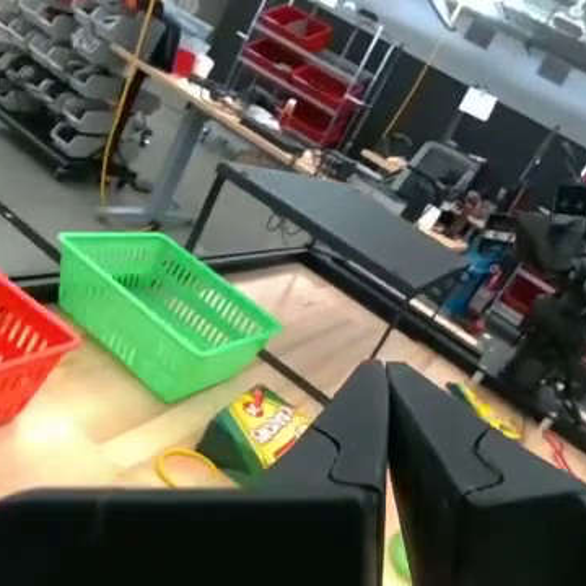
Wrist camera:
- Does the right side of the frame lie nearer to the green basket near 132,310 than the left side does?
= no
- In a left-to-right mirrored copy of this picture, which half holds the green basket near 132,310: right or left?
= right
